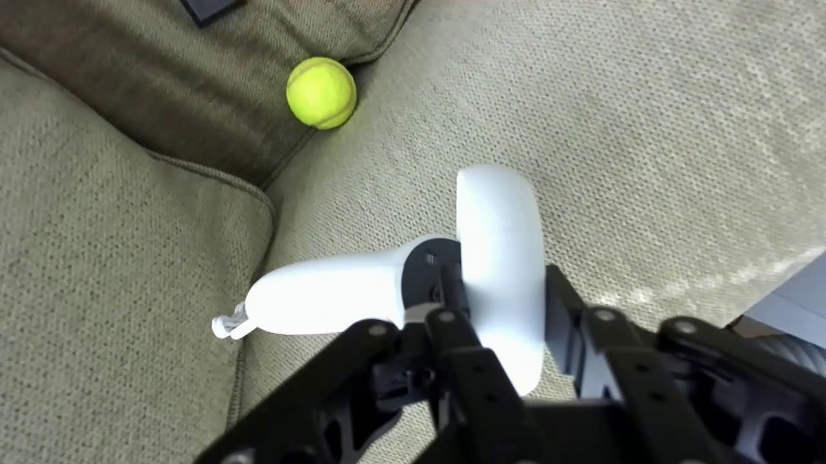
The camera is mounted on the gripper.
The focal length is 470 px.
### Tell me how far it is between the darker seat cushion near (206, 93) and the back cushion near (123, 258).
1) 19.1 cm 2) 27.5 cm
1)

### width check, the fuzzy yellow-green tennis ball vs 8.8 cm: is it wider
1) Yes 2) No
2)

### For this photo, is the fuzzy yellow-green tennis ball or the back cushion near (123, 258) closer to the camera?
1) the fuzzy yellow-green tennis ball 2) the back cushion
2)

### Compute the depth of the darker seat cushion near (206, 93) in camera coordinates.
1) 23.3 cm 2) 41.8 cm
2)

